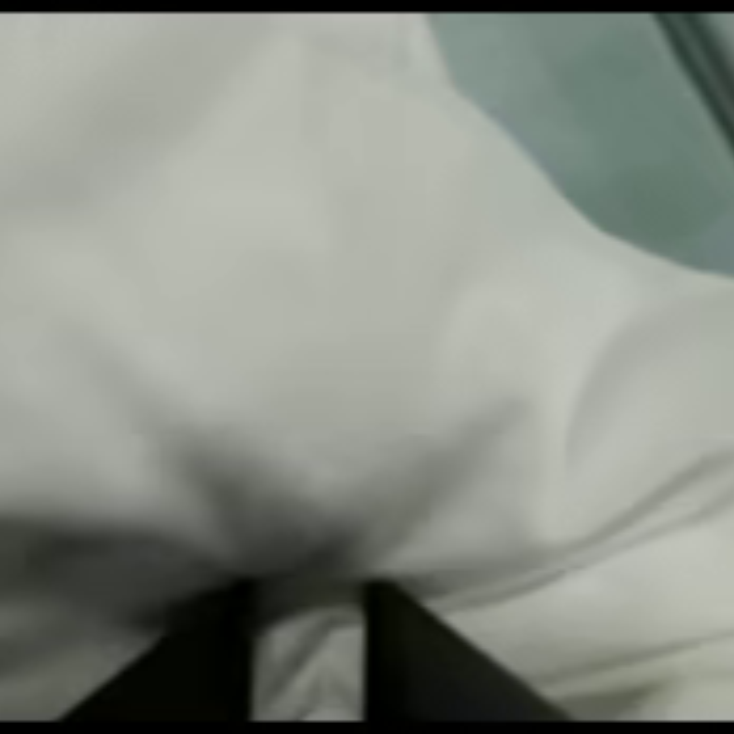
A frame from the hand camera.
Q1. What's the distance to the spot at x=221, y=622 from the camera position (cm)? Round it.
A1. 17 centimetres.

Q2. What's the distance to the spot at x=504, y=86 from the camera position (cm)? Round it.
A2. 21 centimetres.

Q3. What's the distance to the spot at x=719, y=61 from the camera position (cm)? Round it.
A3. 21 centimetres.

Q4. What's the distance to the spot at x=647, y=94 from the camera position (cm)? Round it.
A4. 21 centimetres.

